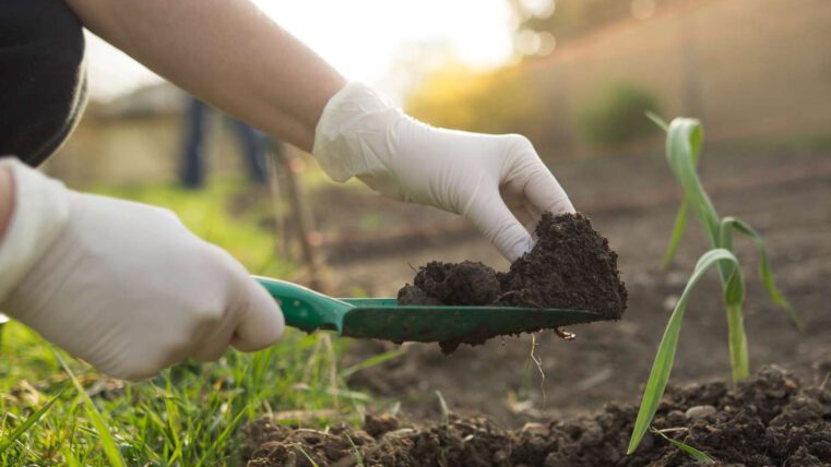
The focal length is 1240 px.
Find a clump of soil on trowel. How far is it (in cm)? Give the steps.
Location: (533, 274)
Endpoints: (398, 294), (616, 265)
Apparent span = √((616 - 398)² + (294 - 265)²) = 220 px
True span ≈ 13.5 cm
Distance = focal length × true span / apparent span = 1240 × 13.5 / 220 = 76.1 cm
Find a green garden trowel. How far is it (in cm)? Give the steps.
Location: (413, 315)
Endpoints: (256, 279), (596, 319)
Apparent span = √((596 - 256)² + (319 - 279)²) = 342 px
True span ≈ 20.0 cm
Distance = focal length × true span / apparent span = 1240 × 20.0 / 342 = 72.5 cm
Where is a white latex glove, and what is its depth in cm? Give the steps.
Location: (437, 167)
Endpoints: (319, 121), (568, 213)
Apparent span = √((568 - 319)² + (213 - 121)²) = 265 px
True span ≈ 17.8 cm
Distance = focal length × true span / apparent span = 1240 × 17.8 / 265 = 83.3 cm
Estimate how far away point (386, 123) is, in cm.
82.7
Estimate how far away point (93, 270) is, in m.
0.64
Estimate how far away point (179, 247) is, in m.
0.65
